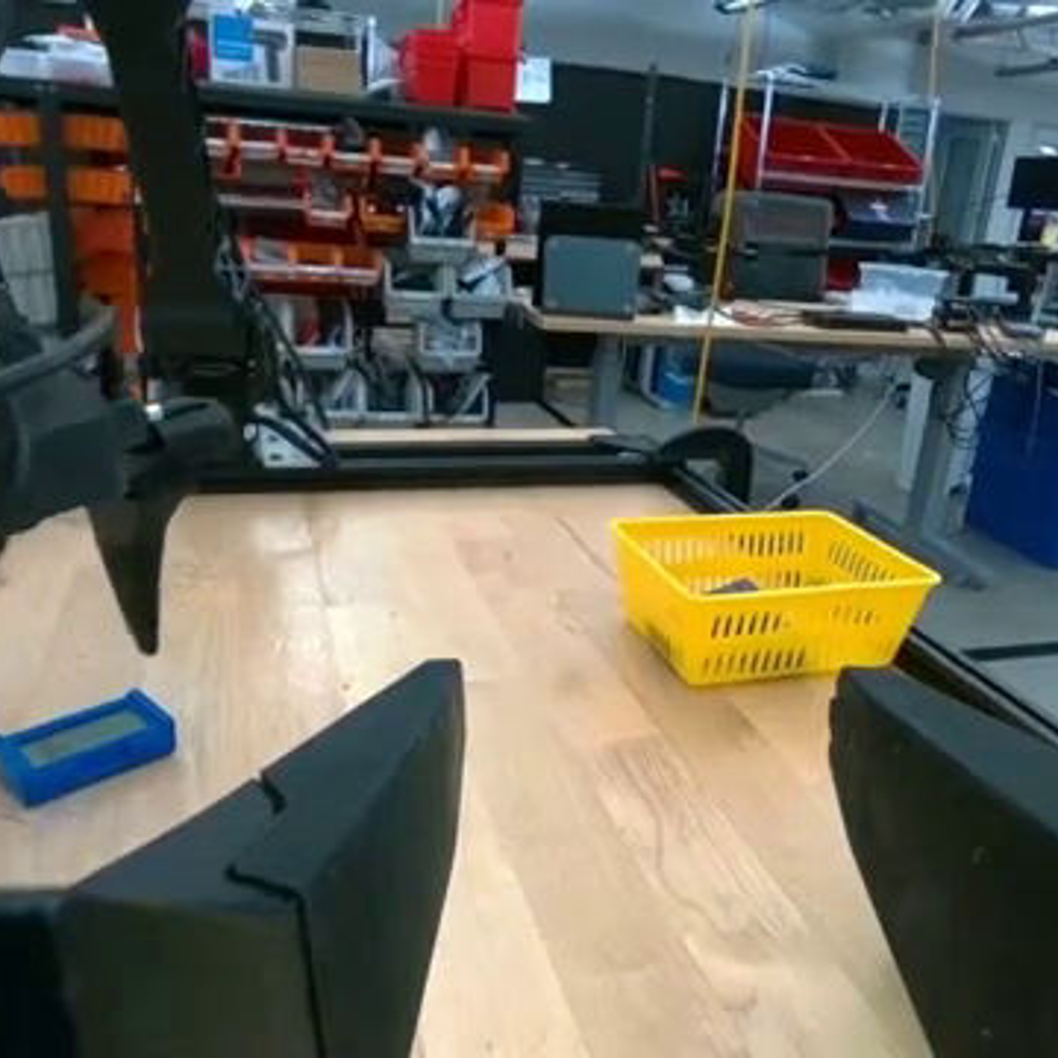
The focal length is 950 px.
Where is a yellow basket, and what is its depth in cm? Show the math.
Pixel: (818, 601)
Endpoints: (624, 603), (929, 590)
Span in the image = sqrt((929 - 624)^2 + (603 - 590)^2) = 305 px
Actual span ≈ 16.2 cm
Distance = focal length * actual span / span in the image = 950 * 16.2 / 305 = 50.5 cm
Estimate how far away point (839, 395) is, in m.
4.723
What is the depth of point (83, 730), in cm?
39.8
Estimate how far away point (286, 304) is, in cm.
231.2
